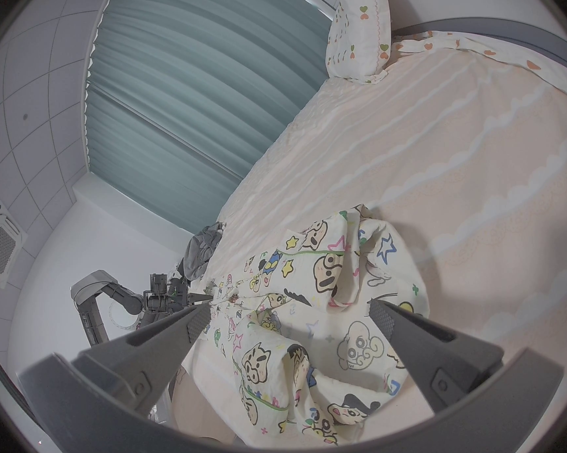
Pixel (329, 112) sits 18.8 in from the camera.
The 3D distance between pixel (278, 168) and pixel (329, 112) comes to 10.8 in.
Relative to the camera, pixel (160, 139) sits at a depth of 59.1 in.
